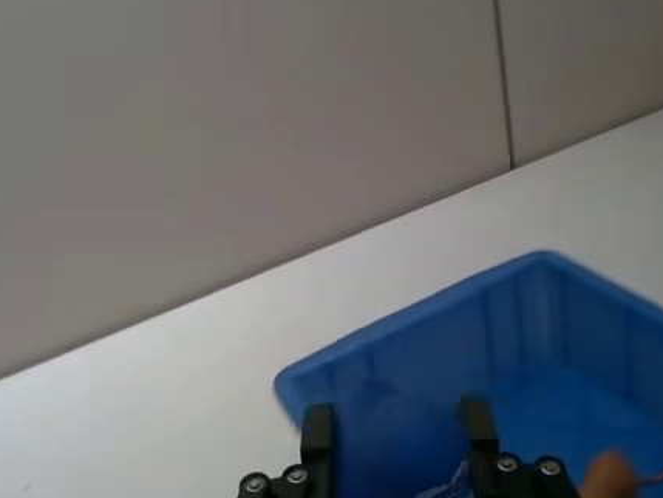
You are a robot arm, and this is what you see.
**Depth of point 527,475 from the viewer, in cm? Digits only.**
15.0

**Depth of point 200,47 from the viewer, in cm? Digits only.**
44.7

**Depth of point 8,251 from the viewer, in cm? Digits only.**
43.5

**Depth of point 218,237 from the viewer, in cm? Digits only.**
50.3

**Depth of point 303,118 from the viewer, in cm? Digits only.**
50.1

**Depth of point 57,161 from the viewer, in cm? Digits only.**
43.0

